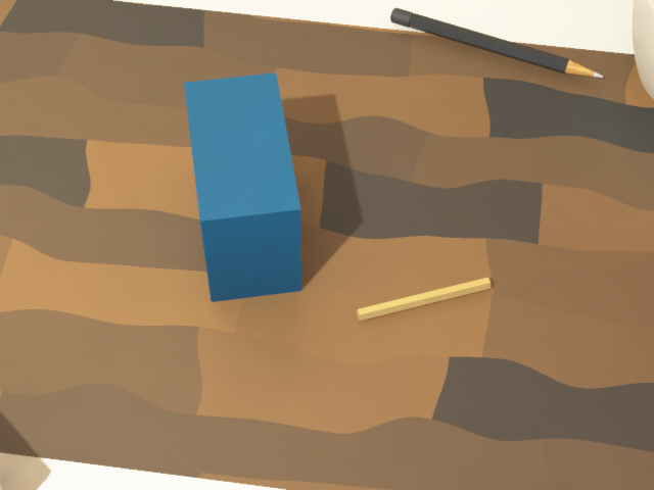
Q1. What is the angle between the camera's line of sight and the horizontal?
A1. 55°.

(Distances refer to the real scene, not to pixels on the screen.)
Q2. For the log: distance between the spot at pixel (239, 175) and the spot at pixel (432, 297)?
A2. 0.10m.

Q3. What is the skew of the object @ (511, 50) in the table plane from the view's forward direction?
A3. 69°.

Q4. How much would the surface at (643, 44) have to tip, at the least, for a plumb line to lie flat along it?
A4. 10°.

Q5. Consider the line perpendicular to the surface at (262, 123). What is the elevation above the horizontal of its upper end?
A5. 90°.

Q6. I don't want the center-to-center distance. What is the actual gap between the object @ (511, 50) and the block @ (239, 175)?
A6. 0.10m.

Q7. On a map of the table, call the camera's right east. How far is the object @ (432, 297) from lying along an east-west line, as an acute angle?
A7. 16°.

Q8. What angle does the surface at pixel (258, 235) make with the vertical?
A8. 0°.

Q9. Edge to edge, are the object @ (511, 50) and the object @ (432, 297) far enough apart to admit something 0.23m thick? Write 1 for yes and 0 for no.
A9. 0

